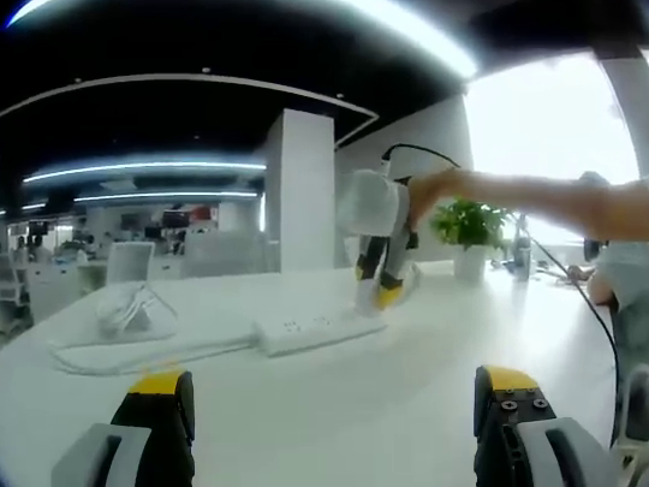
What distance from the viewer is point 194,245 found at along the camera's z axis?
115.9cm

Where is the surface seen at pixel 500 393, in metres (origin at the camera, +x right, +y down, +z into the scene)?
(0.069, 0.058, 0.069)

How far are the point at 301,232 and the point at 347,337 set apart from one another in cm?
297.5

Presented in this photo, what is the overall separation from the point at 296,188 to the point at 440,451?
3.240m

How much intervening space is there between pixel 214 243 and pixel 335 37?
7.329ft

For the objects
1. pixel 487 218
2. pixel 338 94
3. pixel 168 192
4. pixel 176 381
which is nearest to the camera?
pixel 176 381

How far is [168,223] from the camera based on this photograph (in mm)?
4024

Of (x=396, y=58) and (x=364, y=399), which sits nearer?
(x=364, y=399)

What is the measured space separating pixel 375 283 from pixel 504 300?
1.291ft

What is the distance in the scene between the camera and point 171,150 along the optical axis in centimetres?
367.2

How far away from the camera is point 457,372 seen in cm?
23.1

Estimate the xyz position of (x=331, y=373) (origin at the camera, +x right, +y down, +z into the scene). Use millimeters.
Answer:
(7, 140, 250)

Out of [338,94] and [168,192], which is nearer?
[338,94]

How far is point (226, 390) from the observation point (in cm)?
20.4

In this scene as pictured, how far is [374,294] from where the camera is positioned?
37.5 cm

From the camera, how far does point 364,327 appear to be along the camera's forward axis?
0.342 m

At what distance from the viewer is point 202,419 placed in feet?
0.509
